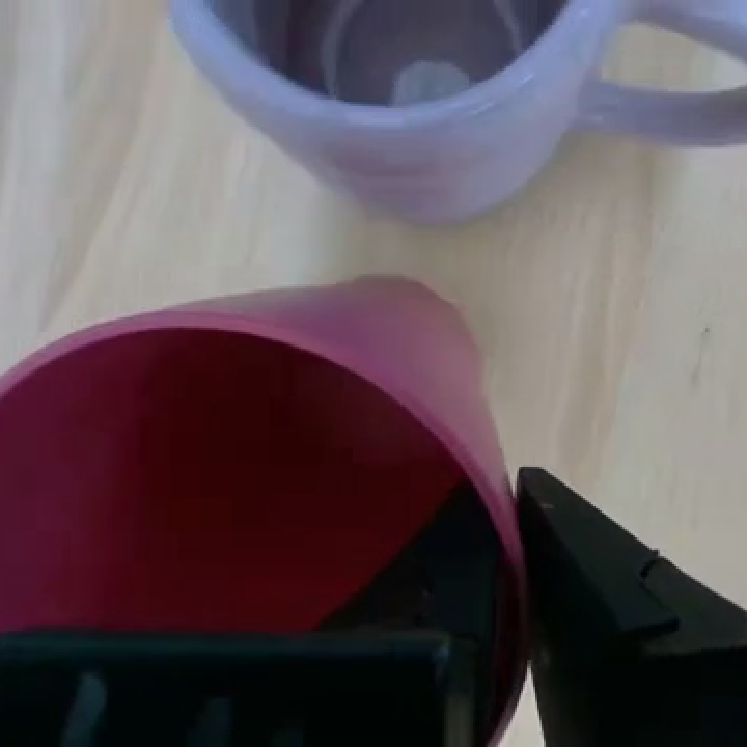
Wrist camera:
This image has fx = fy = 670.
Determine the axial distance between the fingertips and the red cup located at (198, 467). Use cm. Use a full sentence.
The fingertips would come level with the red cup located at (198, 467) after a forward move of 3.3 cm.
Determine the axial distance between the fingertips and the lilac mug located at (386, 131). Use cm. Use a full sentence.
The fingertips would come level with the lilac mug located at (386, 131) after a forward move of 1.8 cm.
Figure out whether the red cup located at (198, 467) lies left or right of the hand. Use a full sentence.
The side of the gripper that the red cup located at (198, 467) is on is the left.
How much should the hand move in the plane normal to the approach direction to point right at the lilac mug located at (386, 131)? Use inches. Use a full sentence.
To line the gripper up with the lilac mug located at (386, 131) in its own frame, it should move 0.7 in left and 2.2 in up.
